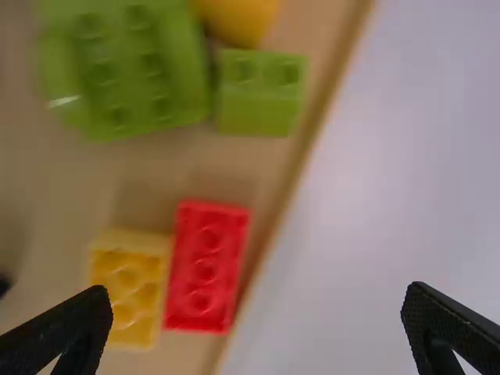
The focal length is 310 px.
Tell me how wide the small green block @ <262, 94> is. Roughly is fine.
3 cm
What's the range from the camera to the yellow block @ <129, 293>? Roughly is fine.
13 cm
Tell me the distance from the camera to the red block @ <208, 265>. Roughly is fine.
15 cm
